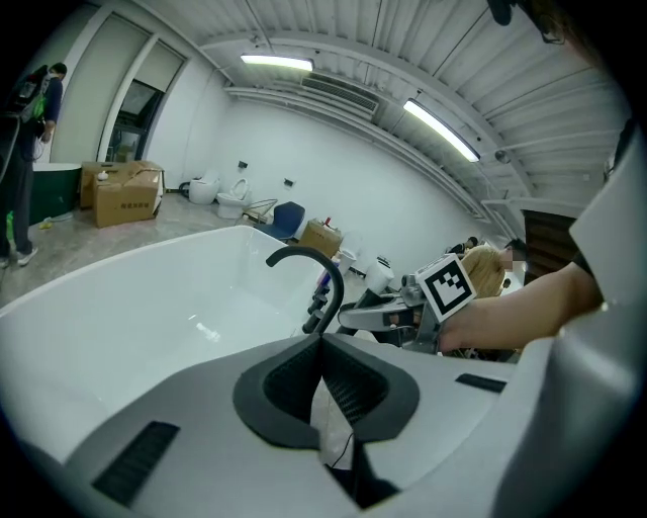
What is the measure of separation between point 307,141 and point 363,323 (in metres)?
3.293

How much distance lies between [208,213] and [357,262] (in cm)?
301.9

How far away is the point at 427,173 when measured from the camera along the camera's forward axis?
2.283 metres

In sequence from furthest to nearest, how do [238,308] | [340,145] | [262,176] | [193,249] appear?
1. [262,176]
2. [340,145]
3. [238,308]
4. [193,249]

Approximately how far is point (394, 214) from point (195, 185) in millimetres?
3920

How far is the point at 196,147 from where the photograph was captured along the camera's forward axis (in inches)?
87.45

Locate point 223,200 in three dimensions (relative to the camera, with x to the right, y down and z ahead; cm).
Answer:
(-167.9, -102.6, 230.6)

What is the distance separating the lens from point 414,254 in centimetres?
293.9

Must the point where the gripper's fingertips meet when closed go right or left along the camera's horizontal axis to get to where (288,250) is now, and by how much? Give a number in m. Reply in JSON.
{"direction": "left", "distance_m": 0.078}

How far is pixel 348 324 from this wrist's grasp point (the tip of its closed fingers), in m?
0.125

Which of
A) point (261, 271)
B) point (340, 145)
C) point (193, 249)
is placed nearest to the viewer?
point (193, 249)

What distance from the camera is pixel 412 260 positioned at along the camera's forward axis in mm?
2982

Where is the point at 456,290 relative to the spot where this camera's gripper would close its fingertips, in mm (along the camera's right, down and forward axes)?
(169, -12, 47)

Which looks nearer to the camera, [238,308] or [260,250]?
[238,308]

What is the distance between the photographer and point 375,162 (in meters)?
2.484

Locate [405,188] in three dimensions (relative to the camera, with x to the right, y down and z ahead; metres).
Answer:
(1.660, -1.373, 2.563)

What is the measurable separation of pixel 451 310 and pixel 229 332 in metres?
1.001

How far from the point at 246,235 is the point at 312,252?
37.14 inches

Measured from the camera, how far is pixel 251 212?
2.939 metres

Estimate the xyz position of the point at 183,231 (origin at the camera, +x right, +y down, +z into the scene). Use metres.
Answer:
(-1.767, -0.367, 1.563)

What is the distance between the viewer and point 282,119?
2366 mm

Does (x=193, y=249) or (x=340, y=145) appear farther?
(x=340, y=145)

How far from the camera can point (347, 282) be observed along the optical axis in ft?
8.438

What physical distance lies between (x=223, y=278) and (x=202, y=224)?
5.323ft

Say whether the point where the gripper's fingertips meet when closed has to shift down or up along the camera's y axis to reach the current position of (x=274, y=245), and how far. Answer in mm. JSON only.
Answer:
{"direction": "up", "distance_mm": 158}

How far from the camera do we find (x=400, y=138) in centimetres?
224.6

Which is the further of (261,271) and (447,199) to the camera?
(447,199)
